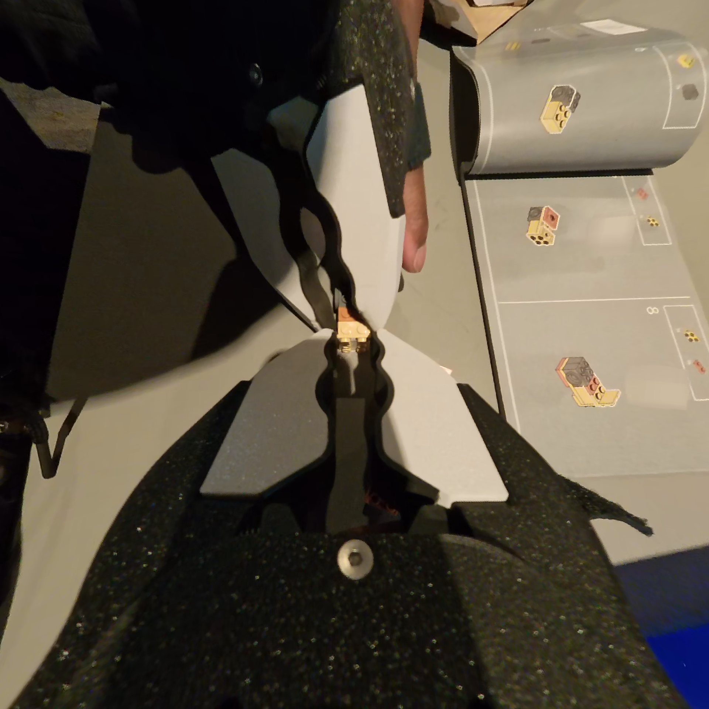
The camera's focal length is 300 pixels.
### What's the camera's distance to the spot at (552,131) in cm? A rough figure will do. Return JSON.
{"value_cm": 17}

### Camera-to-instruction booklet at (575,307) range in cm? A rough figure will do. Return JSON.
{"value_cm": 17}

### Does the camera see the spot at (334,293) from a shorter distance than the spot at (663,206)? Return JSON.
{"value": true}

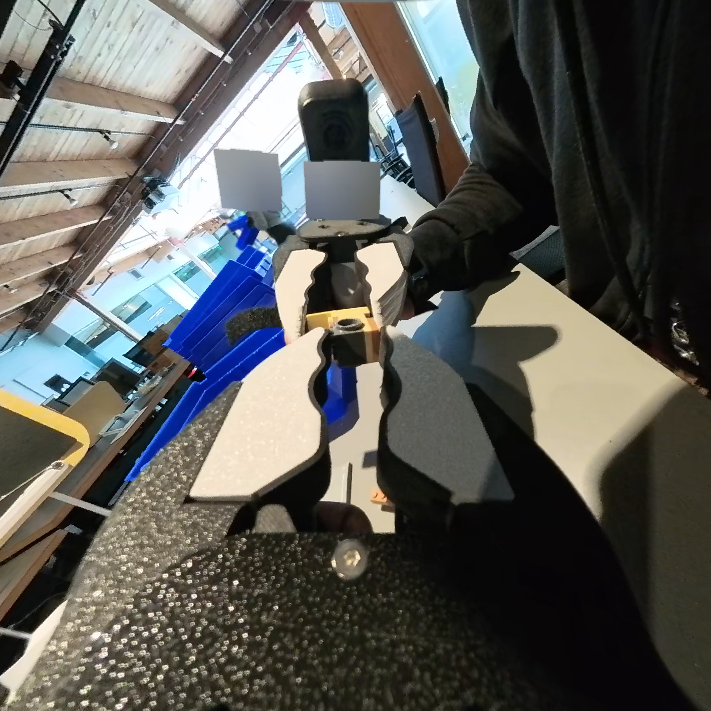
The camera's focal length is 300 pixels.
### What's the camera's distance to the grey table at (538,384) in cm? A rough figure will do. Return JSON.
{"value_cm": 22}

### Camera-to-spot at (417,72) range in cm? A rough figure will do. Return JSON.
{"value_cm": 127}

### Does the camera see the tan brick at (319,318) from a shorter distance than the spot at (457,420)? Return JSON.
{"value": false}

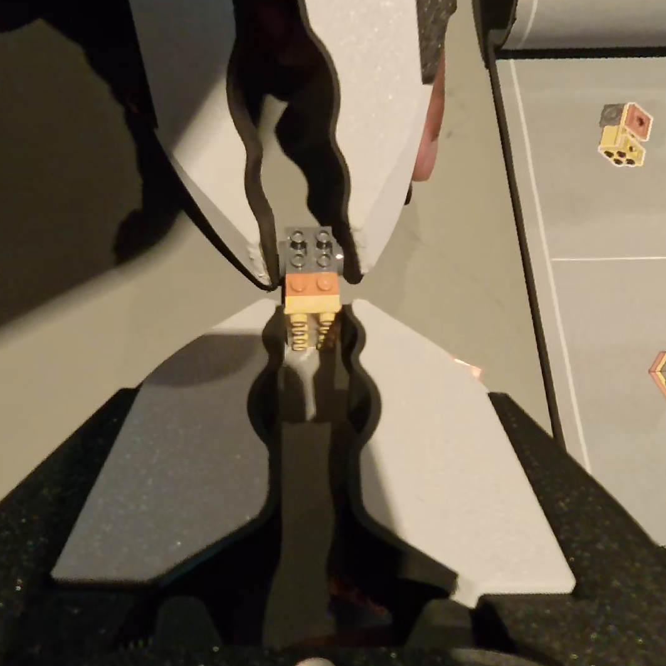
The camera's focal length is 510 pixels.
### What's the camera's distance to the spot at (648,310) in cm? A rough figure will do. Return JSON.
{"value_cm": 17}

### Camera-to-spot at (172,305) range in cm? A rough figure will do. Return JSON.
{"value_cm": 17}

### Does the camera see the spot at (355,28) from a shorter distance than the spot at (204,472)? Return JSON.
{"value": false}

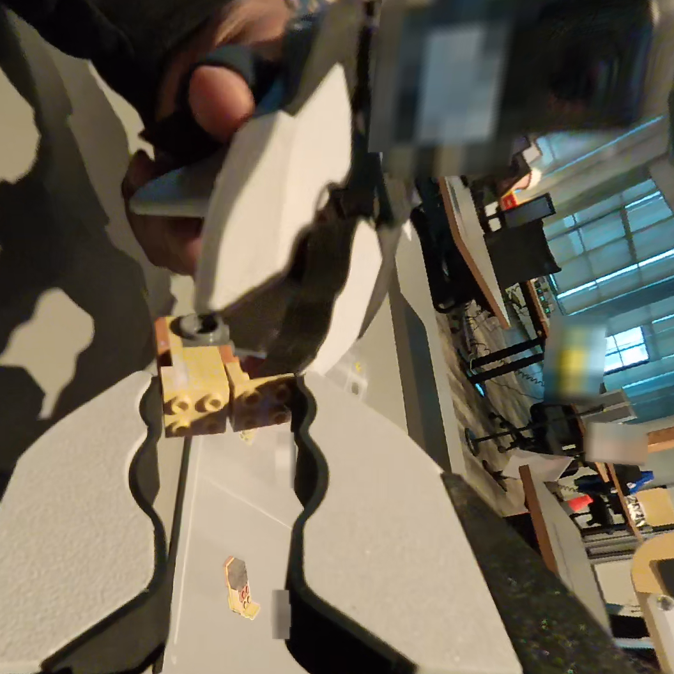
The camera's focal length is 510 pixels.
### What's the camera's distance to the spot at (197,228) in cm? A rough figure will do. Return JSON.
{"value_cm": 20}

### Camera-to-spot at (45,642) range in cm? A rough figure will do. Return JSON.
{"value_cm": 5}

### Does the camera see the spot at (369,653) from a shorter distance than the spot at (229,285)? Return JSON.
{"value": true}

